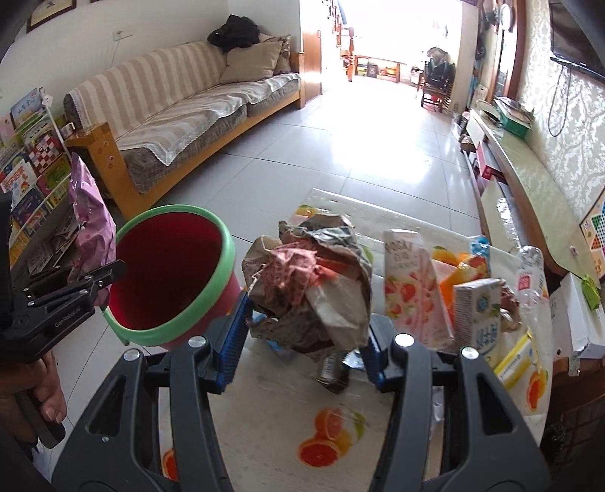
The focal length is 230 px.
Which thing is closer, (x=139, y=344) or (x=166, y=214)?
(x=139, y=344)

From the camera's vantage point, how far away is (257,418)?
0.190 m

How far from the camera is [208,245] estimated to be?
41.8 cm

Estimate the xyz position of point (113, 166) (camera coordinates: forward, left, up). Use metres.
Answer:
(0.669, 0.746, 0.282)

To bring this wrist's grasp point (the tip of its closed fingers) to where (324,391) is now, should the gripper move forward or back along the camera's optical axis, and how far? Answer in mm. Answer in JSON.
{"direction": "forward", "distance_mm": 83}

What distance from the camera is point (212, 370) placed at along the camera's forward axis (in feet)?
0.207

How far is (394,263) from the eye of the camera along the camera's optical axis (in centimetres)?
26.5

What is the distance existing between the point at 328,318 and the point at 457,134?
2.403 metres

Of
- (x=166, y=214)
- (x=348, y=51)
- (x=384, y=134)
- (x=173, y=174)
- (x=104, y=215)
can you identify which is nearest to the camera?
(x=104, y=215)

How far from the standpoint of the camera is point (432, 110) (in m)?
2.302

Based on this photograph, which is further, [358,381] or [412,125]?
[412,125]

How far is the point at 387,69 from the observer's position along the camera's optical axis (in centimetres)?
344.6

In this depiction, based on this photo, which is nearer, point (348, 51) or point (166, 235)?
point (166, 235)

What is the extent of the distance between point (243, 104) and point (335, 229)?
1.441m

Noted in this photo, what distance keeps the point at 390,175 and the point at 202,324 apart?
127.1cm

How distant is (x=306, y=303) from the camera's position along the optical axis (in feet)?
0.259

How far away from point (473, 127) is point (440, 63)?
1538mm

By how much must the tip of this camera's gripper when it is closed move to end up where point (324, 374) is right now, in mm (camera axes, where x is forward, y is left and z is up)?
(62, -22, -92)

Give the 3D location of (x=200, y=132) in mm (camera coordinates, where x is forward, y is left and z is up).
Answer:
(1014, 509, 531)

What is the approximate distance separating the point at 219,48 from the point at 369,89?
222.5 cm

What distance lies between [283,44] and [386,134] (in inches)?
47.30

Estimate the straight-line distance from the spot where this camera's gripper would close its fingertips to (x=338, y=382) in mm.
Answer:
120

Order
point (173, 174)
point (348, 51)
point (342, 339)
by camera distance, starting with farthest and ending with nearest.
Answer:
point (348, 51) → point (173, 174) → point (342, 339)

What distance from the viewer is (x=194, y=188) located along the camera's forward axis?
1.212 meters

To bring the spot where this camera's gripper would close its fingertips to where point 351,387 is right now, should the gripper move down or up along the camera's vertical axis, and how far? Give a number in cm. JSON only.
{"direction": "down", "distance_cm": 12.8}

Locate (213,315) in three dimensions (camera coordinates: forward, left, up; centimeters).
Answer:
(26.9, 11.1, -9.9)

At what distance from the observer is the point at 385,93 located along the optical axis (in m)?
2.684
